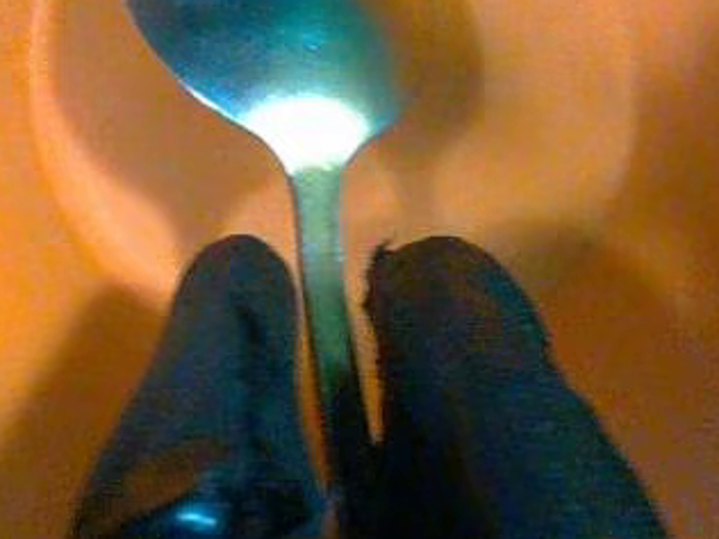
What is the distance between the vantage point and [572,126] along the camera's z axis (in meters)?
0.131

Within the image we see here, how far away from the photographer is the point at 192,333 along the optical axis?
0.079 m

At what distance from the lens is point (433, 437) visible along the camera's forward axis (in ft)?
0.235

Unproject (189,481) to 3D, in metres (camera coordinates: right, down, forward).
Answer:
(-0.012, 0.015, 0.064)

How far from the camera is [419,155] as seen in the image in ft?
0.414

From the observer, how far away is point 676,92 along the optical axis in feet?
0.427

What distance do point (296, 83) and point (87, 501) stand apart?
0.060 metres

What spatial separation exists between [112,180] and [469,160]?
0.049m

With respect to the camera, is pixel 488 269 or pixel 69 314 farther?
pixel 69 314

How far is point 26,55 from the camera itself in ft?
0.388

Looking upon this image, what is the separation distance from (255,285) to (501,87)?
0.056m

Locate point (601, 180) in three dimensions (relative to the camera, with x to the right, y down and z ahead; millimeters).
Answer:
(33, -13, 132)

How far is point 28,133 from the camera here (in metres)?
0.118

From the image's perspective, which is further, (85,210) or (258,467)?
(85,210)

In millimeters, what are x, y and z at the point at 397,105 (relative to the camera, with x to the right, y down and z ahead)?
(5, -21, 119)

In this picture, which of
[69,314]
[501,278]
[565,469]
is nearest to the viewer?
[565,469]

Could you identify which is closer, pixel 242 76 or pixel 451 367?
pixel 451 367

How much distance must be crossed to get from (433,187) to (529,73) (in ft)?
0.069

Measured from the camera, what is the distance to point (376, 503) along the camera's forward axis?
0.262ft

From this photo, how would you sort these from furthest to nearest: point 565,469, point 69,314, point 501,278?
point 69,314, point 501,278, point 565,469

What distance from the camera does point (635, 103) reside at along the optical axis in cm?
13.2

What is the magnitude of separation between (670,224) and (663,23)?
28mm
